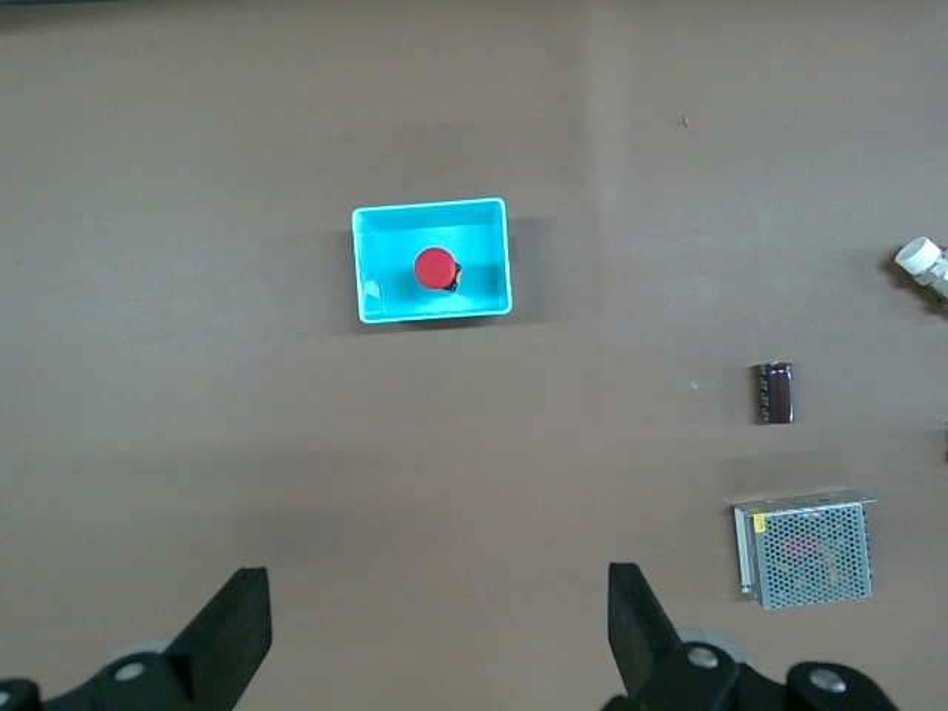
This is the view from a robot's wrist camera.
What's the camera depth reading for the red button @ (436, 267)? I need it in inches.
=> Estimated at 20.7 inches.
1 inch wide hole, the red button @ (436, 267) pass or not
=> nope
